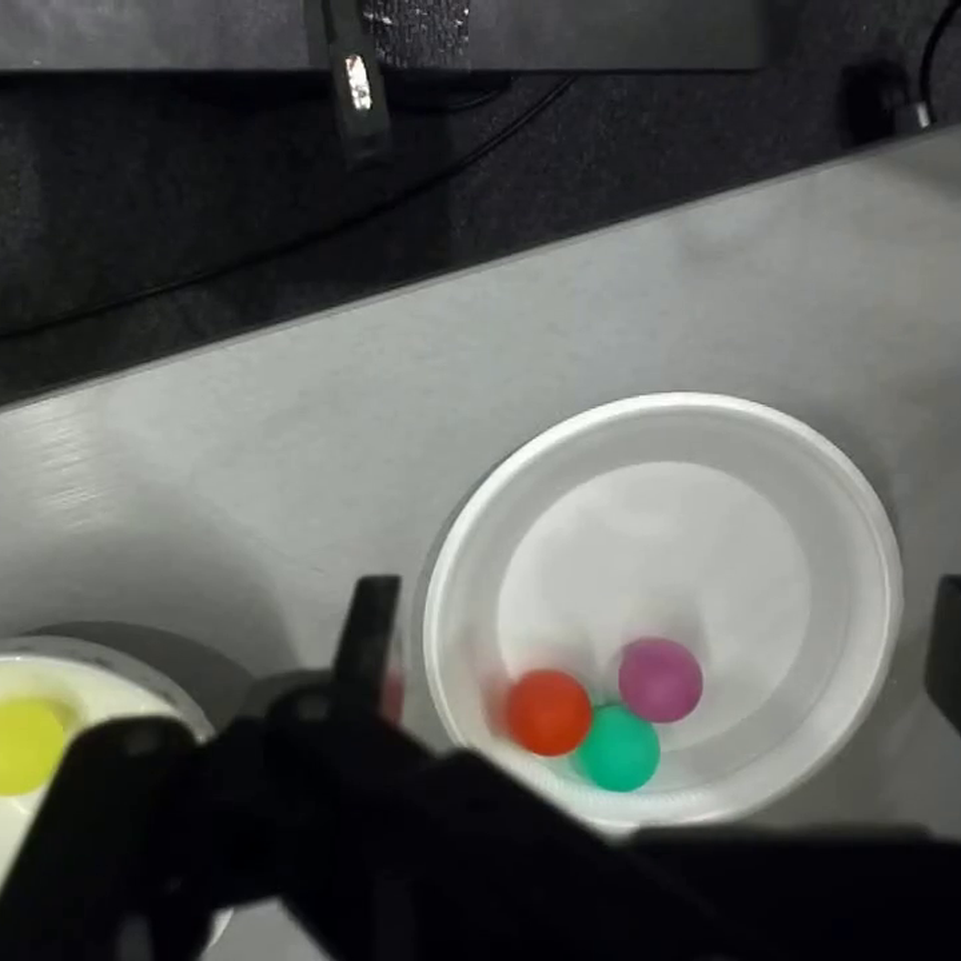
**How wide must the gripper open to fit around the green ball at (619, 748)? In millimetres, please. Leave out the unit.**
35

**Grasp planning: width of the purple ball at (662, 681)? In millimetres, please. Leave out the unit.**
38

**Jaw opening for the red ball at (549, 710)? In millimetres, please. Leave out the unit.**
43

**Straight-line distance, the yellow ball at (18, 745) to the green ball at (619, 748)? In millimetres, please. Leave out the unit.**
268

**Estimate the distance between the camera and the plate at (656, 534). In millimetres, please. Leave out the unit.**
462

